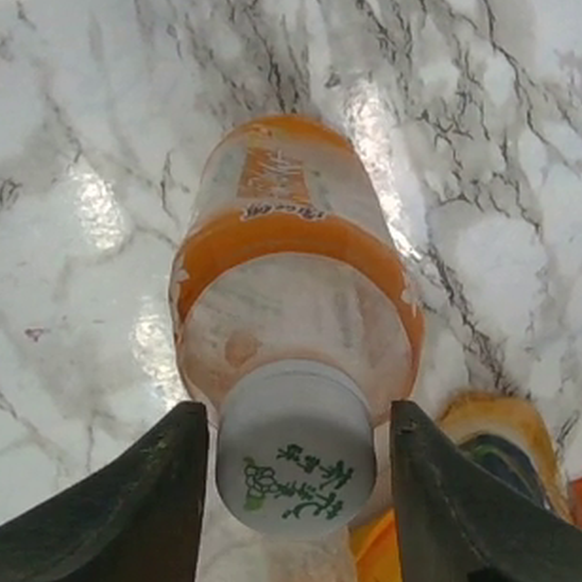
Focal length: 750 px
I'm curious how wide the white cap at pixel (295, 427) is. (Unit: millimetres) A rough figure will do.
28 mm
What distance is the orange bottle at pixel (295, 308) from the camera at in millimetres? A rough figure will do.
156 mm
